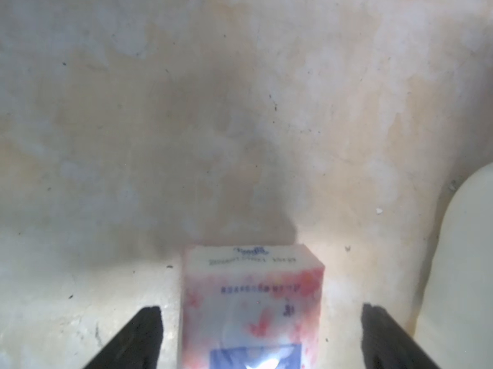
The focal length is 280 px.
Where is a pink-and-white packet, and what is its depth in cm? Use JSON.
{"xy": [252, 290], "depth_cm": 9.5}
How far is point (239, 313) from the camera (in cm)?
9.3
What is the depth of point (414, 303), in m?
0.149
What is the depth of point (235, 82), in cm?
11.9
